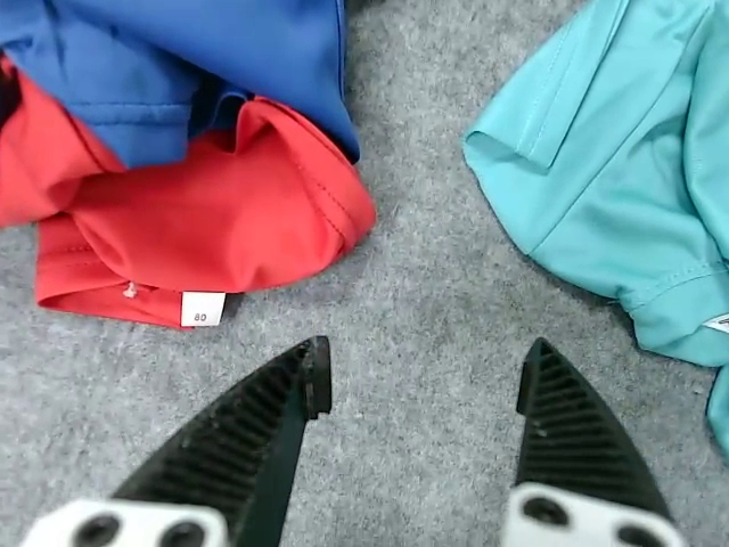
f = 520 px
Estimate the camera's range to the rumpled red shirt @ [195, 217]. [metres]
around 0.192 metres
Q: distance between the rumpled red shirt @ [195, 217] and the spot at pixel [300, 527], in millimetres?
around 134 millimetres
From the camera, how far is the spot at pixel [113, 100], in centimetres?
around 13.4 centimetres
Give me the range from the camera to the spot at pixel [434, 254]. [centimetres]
around 22.0 centimetres
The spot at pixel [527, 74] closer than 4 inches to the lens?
no
